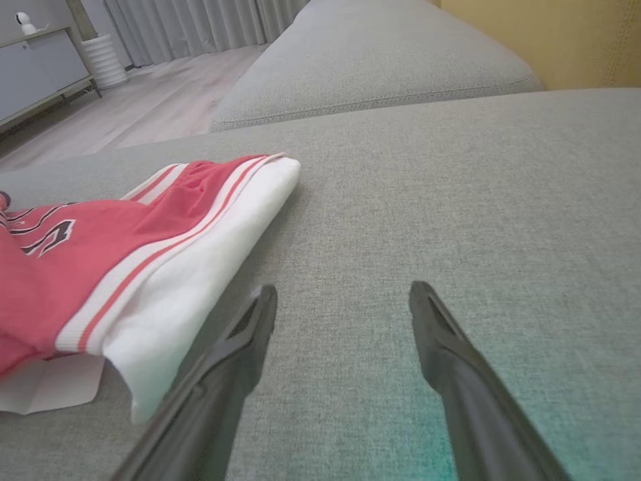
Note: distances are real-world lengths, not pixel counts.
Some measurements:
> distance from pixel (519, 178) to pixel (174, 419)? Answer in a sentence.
The Euclidean distance from pixel (519, 178) to pixel (174, 419) measures 213 millimetres.
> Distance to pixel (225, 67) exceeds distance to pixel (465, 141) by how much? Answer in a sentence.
Relative to pixel (465, 141), pixel (225, 67) is further back by 2489 millimetres.
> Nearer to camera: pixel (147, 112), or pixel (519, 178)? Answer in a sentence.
In the depth comparison of pixel (147, 112) and pixel (519, 178), the closer one is pixel (519, 178).
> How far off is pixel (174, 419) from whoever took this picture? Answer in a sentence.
The depth at pixel (174, 419) is 61 millimetres.
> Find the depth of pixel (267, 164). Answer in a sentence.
From the lens, pixel (267, 164) is about 212 millimetres away.
